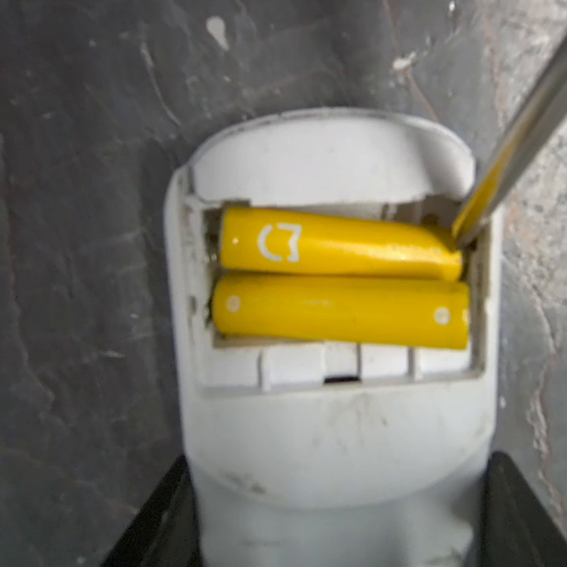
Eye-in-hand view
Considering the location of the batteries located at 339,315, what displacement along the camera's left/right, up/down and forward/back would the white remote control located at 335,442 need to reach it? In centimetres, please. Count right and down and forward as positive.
(0.1, -2.1, -0.3)
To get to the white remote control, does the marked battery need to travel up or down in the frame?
down
